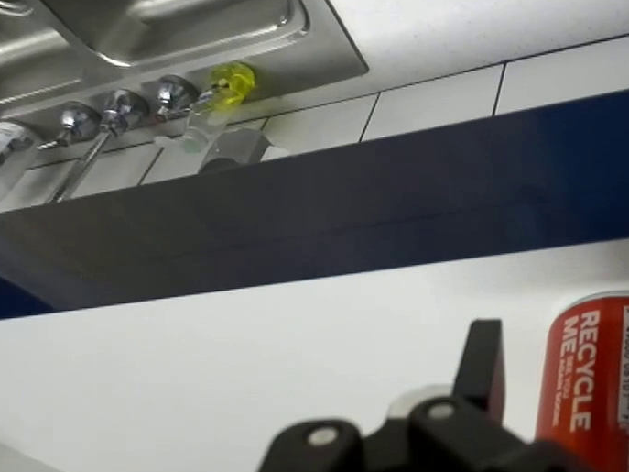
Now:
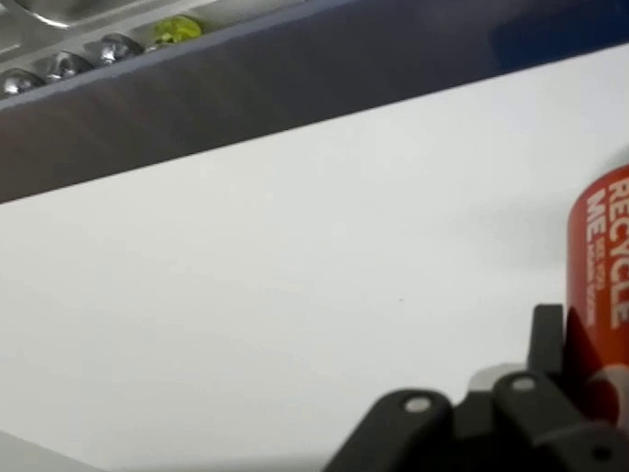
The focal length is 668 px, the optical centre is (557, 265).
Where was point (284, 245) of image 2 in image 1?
[391, 350]
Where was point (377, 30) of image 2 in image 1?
[487, 166]
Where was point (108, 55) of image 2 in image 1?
[164, 95]
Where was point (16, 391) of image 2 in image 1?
[101, 445]
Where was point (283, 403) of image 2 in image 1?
hidden
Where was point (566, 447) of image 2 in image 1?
on the gripper
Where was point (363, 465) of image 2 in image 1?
on the gripper
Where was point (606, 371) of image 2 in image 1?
out of view
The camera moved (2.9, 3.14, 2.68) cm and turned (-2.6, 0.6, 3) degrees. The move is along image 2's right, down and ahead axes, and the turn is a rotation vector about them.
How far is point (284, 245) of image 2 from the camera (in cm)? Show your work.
Match in image 1: (391, 350)
Lens distortion: small
With the camera's turn undone = (391, 350) rotated by (2.6, -0.6, -3) degrees = (388, 328)
Parallax in x = 388 - 284 = 104 px
Pixels from centre = 388 - 557 = -169 px
Depth = (focal length * move right - pixels from centre * move ahead) / parallax = (668 * 2.9 - (-169) * 2.68) / 104 = (1937.2 - (-452.92)) / 104 = 2390.12 / 104 = 23.0 cm
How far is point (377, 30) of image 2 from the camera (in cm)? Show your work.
Match in image 1: (487, 166)
Lens distortion: small
With the camera's turn undone = (487, 166) rotated by (2.6, -0.6, -3) degrees = (473, 139)
Parallax in y = 139 - 30 = 109 px
Pixels from centre = 139 - 265 = -126 px
Depth = (focal length * move down - pixels from centre * move ahead) / parallax = (668 * 3.14 - (-126) * 2.68) / 109 = (2097.52 - (-337.68)) / 109 = 2435.2 / 109 = 22.3 cm
